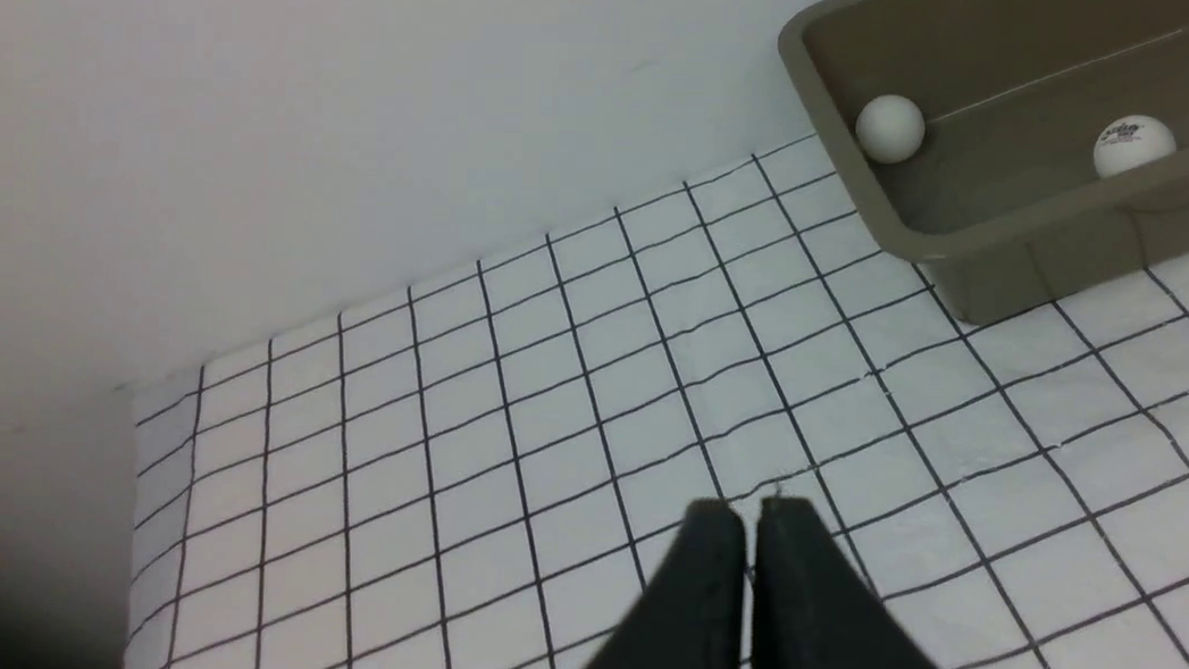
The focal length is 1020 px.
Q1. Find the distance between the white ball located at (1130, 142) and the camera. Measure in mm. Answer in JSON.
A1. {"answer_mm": 529}

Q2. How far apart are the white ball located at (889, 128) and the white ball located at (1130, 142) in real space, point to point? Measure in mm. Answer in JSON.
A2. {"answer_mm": 129}

